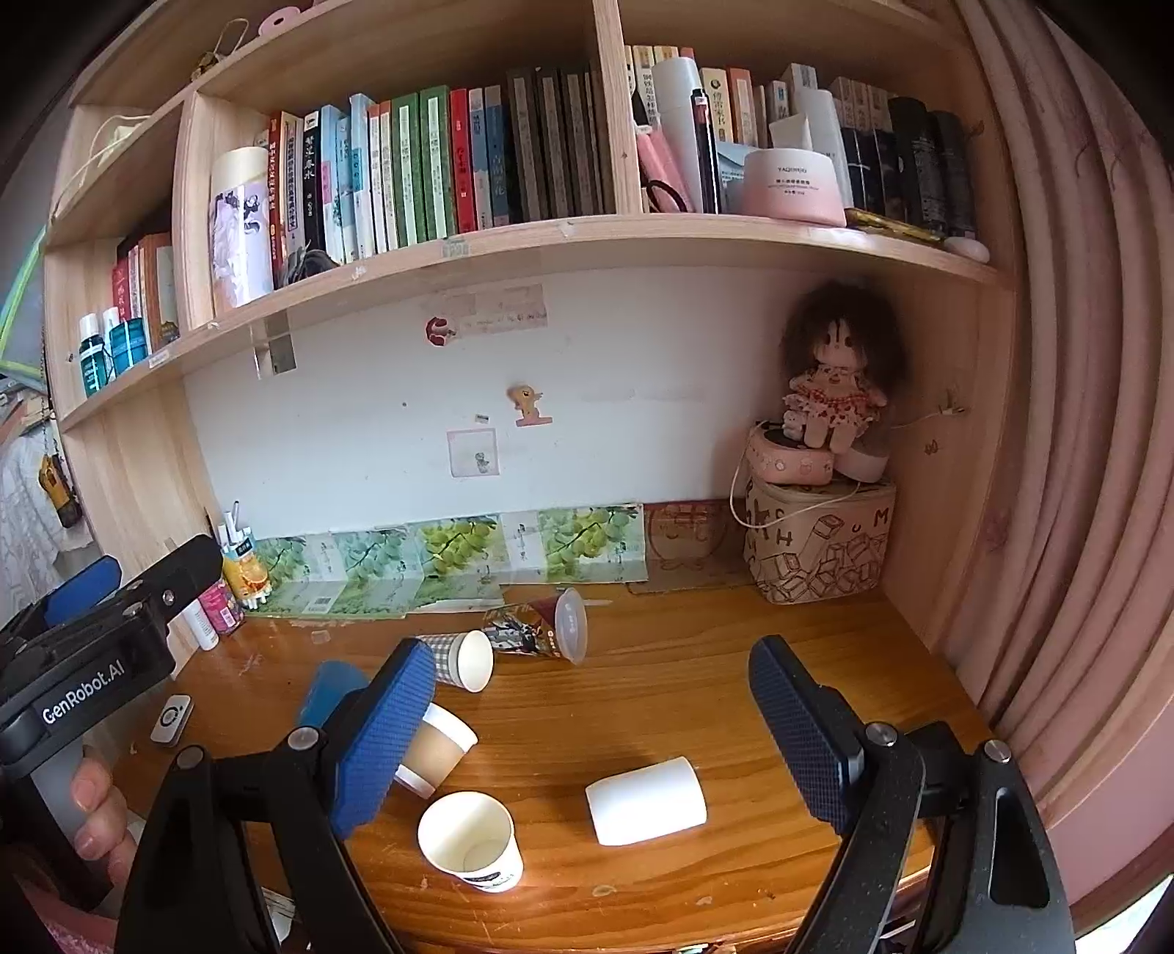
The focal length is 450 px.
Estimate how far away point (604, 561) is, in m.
0.703
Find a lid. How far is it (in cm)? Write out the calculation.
Position in the image: (569, 614)
Edge pixels: (568, 588), (573, 662)
Size in pixels = √((573 − 568)² + (662 − 588)²) = 74 px
Real size ≈ 8.7 cm
Depth = focal length × real size ÷ size in pixels = 450 × 8.7 ÷ 74 = 52.9 cm
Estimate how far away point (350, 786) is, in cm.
6.6
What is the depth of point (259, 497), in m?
0.640
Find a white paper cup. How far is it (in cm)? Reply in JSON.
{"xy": [658, 800], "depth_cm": 30.4}
